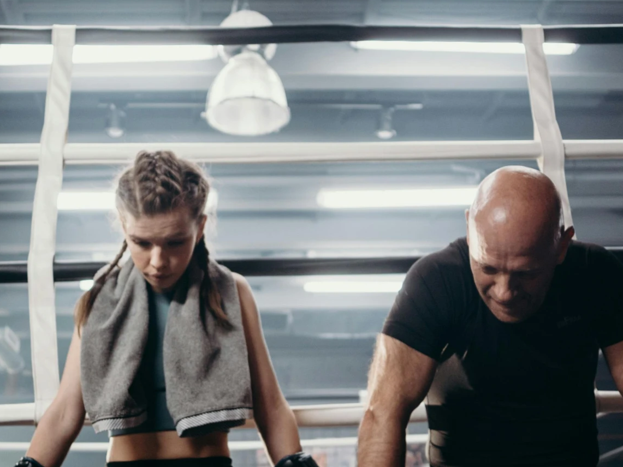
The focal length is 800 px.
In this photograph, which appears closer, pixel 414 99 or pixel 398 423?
pixel 398 423

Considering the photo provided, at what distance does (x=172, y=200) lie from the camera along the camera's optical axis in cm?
132

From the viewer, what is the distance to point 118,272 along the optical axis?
141 centimetres

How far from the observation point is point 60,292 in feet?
30.3

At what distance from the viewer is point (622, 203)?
6822mm

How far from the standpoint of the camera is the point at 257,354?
4.61 feet

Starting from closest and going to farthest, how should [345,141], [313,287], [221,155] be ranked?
[221,155]
[345,141]
[313,287]

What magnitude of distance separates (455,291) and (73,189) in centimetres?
524

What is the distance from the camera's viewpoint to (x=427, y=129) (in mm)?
5978

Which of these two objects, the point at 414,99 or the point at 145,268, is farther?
the point at 414,99

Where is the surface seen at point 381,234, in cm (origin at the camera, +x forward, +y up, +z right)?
(706, -1, 61)

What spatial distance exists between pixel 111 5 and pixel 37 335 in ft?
12.4

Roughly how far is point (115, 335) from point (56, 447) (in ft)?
0.67

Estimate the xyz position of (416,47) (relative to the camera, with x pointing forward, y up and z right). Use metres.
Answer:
(4.69, 1.08, 0.60)

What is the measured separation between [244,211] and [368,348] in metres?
3.90

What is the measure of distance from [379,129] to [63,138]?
14.1 ft

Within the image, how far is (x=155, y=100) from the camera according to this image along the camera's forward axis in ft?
18.2

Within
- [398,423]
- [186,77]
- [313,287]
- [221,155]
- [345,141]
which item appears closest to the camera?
[398,423]

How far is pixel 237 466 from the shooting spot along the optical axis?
10340 millimetres

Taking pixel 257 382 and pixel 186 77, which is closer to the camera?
pixel 257 382

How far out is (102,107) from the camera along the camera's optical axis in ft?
18.1

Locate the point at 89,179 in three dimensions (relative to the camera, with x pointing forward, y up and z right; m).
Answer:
(6.13, 0.42, -1.73)

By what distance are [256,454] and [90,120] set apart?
6.47m
